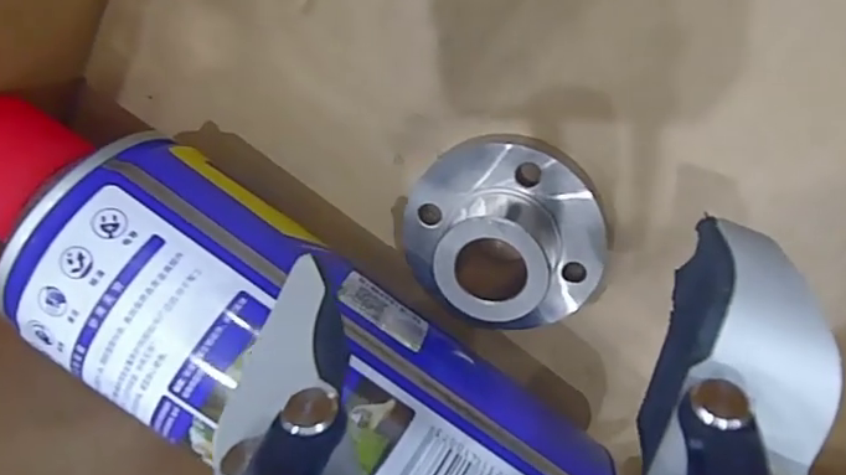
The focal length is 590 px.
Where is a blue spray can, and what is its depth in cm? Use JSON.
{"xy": [211, 287], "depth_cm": 13.2}
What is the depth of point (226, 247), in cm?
13.7
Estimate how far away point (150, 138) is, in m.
0.147
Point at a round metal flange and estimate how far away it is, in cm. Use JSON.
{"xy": [501, 232], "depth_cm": 14.6}
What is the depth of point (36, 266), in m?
0.126
